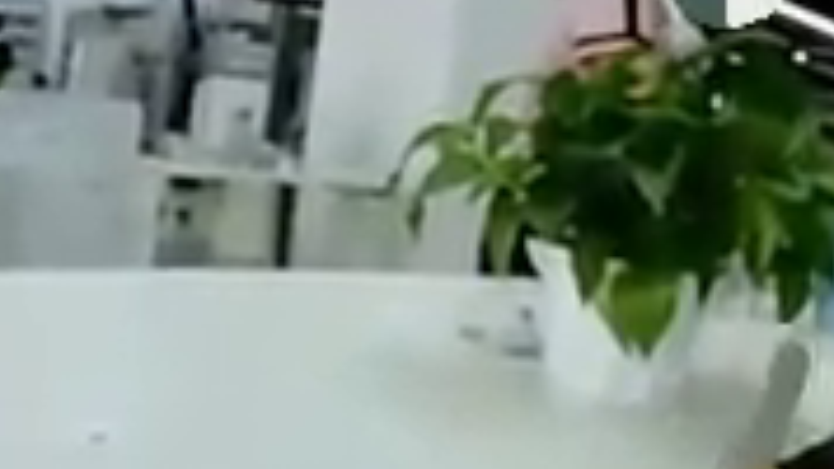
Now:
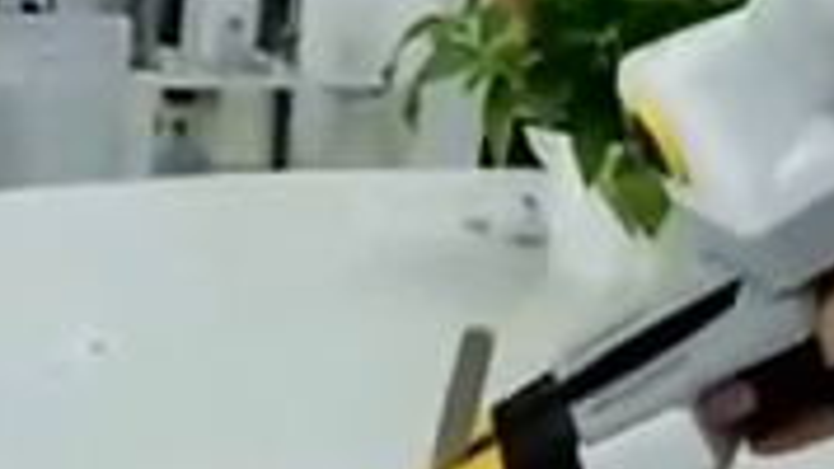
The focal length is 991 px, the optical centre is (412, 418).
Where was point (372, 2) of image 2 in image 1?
[381, 104]
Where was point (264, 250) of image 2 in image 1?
[264, 347]
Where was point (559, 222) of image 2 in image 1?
[555, 335]
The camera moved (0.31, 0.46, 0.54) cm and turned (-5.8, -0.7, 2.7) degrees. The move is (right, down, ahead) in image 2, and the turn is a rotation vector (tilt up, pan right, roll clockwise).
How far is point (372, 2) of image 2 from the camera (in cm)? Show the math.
Match in image 1: (381, 104)
Lens distortion: too large to triangulate
Estimated depth ≈ 312.8 cm
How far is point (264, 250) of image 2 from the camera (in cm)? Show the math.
Match in image 1: (264, 347)
Lens distortion: small
Corrected for the turn = (264, 347) rotated by (5.8, 0.7, -2.7) degrees = (269, 252)
Disparity in x = 269 - 264 = 5 px, too small to triangulate
Estimated depth ≈ 86.0 cm
